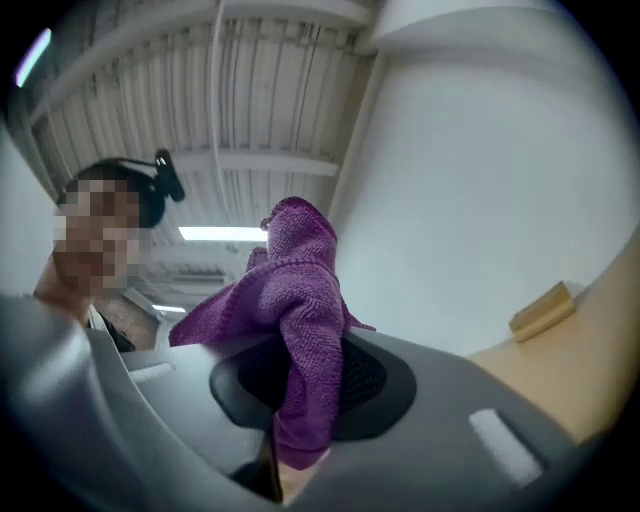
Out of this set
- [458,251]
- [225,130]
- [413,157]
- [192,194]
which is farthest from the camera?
[192,194]

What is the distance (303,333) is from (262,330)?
0.096 feet

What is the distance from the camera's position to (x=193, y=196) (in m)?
1.733

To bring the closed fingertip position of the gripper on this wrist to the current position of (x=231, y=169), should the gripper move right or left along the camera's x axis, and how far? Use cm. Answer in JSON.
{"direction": "left", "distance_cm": 108.1}

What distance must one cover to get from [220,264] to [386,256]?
322.7 cm

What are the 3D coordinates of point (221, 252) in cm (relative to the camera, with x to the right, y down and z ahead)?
(-188.2, 0.1, 264.7)

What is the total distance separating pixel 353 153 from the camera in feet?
4.522

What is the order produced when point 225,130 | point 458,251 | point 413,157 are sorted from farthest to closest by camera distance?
point 225,130
point 413,157
point 458,251

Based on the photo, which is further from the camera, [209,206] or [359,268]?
[209,206]

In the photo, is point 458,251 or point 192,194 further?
point 192,194

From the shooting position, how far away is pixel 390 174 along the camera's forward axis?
1.005 metres

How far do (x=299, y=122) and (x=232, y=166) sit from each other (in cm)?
87.0

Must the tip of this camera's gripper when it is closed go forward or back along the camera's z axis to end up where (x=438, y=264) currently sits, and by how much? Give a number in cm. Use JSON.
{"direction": "forward", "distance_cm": 58.5}

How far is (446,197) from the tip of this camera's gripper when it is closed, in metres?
0.908

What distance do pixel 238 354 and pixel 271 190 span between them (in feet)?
7.178

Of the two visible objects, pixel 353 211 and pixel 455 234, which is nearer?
pixel 455 234

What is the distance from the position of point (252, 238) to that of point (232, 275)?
215.2 centimetres

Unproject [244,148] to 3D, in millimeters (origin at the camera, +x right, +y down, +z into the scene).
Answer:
(-859, -1206, 1453)

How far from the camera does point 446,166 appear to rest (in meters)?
0.588

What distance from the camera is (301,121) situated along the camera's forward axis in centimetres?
134.9

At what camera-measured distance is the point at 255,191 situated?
1918 millimetres

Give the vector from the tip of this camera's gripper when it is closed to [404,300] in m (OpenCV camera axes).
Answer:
(0.588, 0.273, 0.817)

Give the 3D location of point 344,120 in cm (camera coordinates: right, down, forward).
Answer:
(28.3, -144.8, 134.2)

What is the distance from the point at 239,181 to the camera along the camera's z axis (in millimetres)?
1753

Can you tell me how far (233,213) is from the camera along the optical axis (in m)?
2.106

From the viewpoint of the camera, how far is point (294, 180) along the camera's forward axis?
1.908 metres

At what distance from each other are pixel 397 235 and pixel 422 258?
258mm
